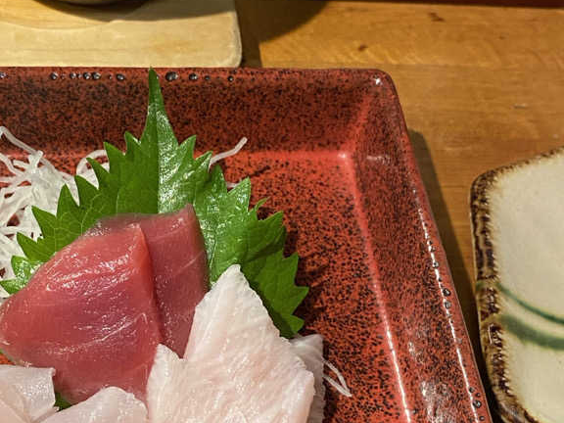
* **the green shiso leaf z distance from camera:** 29.6 centimetres
